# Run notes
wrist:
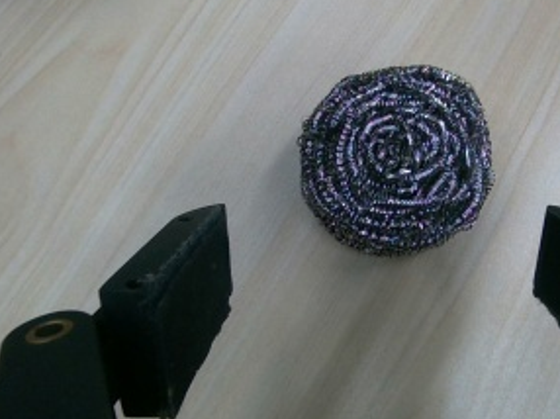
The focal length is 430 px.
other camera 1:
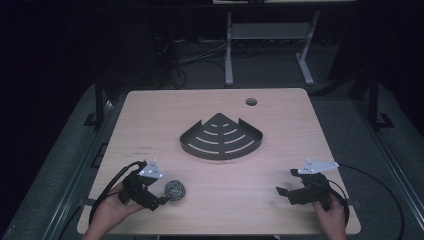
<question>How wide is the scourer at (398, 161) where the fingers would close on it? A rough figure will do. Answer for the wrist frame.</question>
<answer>Maybe 54 mm.</answer>
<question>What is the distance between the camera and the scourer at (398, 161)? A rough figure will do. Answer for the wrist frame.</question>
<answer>Around 117 mm.</answer>
